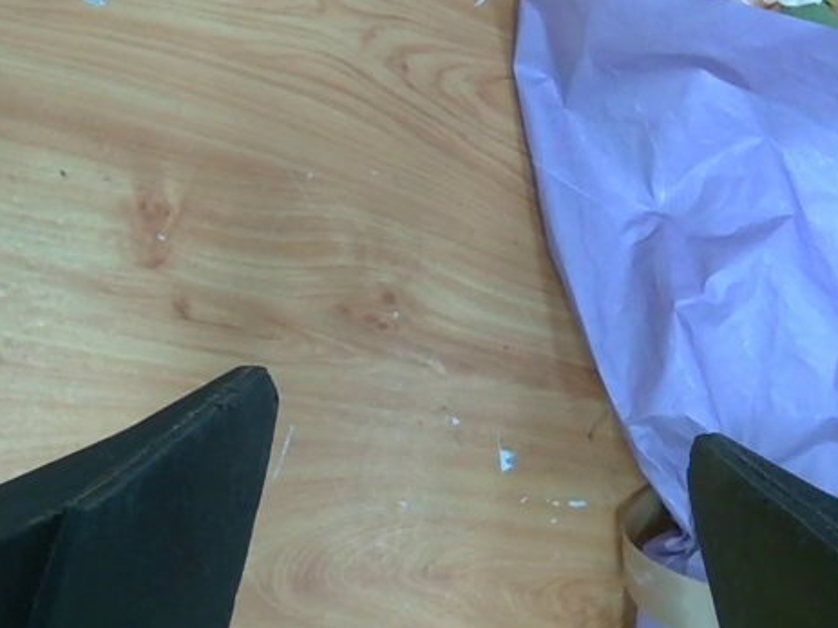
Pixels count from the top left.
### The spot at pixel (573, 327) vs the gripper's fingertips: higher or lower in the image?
Higher

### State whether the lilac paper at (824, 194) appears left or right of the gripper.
Right

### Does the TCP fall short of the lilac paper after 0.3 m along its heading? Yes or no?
No

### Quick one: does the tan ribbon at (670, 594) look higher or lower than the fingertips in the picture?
Lower

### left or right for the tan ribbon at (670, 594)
Right

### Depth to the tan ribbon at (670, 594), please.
About 0.320 m

